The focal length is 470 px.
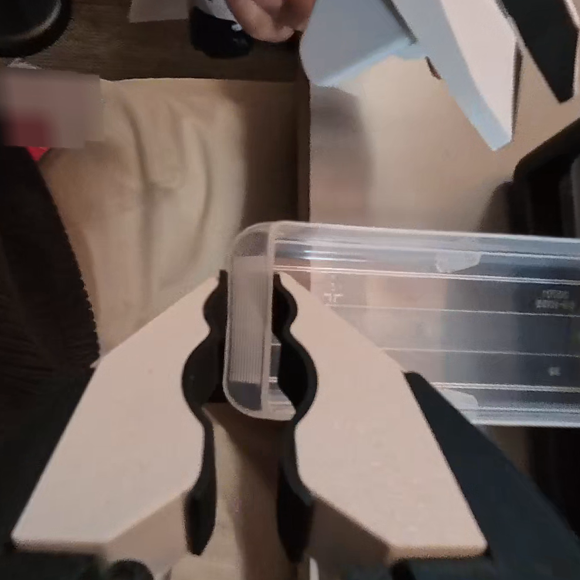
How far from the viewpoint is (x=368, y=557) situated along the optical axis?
6.4 centimetres

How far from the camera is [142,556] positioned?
2.45 inches

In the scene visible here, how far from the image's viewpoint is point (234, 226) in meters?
0.35

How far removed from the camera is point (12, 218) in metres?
0.25

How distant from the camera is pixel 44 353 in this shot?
0.773 ft

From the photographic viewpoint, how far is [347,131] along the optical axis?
0.27 metres

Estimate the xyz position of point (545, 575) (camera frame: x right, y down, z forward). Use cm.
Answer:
(3.2, 3.7, 6.1)

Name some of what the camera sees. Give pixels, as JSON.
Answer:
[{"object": "clear drawer", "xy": [481, 330]}]

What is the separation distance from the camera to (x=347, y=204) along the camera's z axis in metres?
0.26

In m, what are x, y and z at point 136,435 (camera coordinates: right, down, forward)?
(-0.027, 0.025, 0.076)

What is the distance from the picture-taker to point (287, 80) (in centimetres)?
106.0
